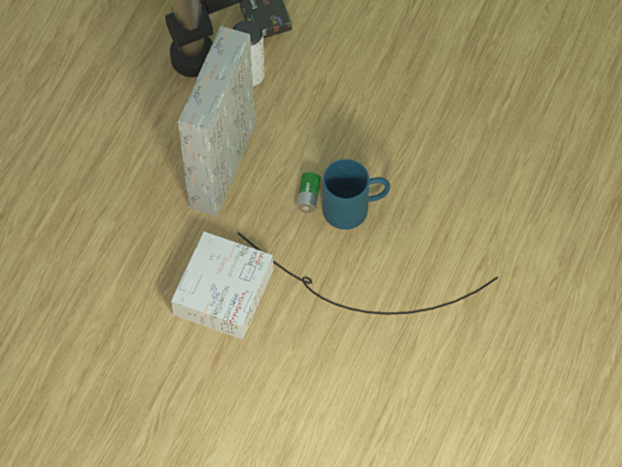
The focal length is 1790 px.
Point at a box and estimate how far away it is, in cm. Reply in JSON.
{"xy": [218, 121], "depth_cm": 279.7}
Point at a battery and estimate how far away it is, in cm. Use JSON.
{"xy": [308, 192], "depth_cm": 298.0}
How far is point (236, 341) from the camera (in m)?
2.890
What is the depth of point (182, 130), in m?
2.778
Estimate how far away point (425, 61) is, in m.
3.139
